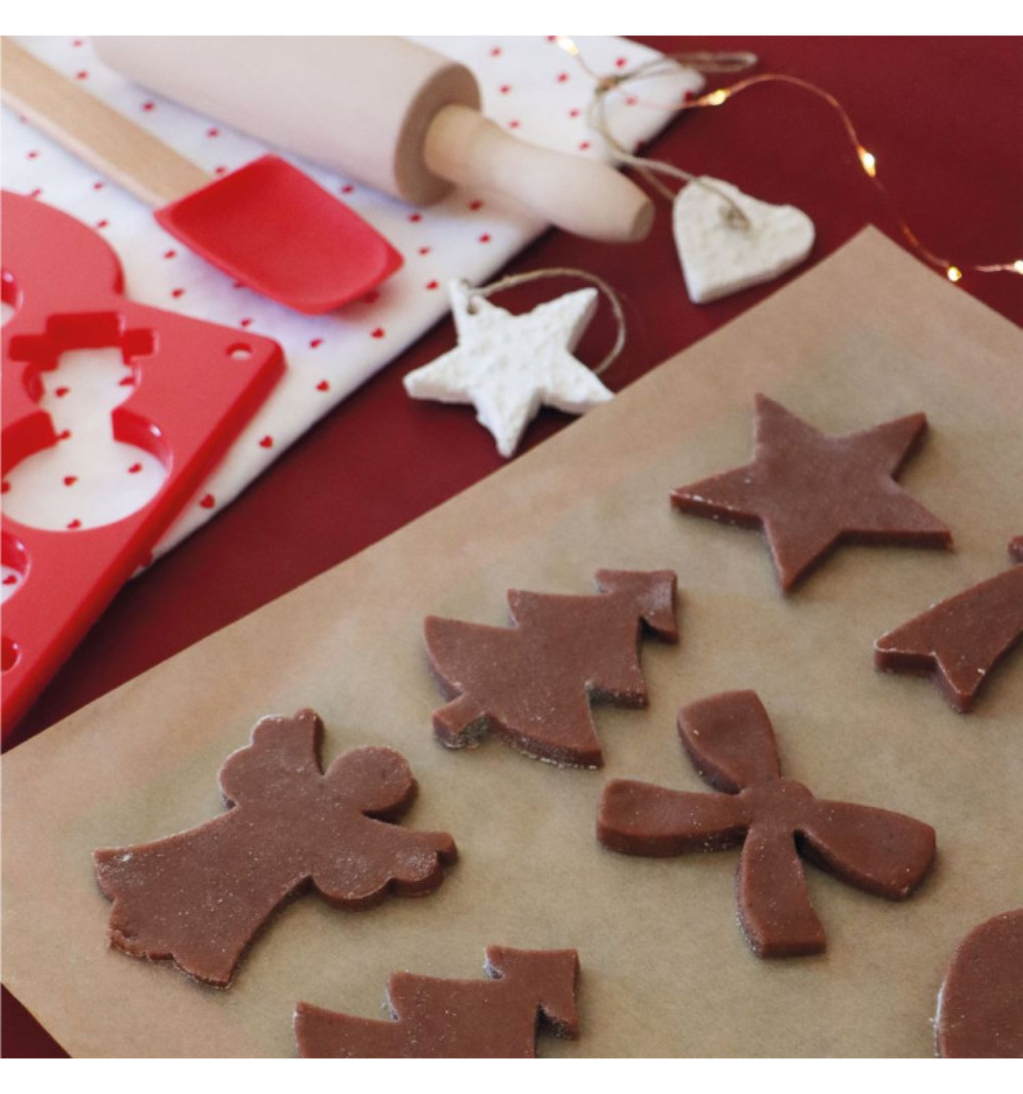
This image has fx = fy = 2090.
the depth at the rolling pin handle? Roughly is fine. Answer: 58 cm
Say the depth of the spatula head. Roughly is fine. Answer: 60 cm
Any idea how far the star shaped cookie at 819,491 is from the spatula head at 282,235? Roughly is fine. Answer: 18 cm
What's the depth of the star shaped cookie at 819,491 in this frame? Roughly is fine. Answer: 53 cm
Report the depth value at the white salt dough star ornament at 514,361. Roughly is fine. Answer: 56 cm
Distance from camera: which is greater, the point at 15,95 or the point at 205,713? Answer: the point at 15,95
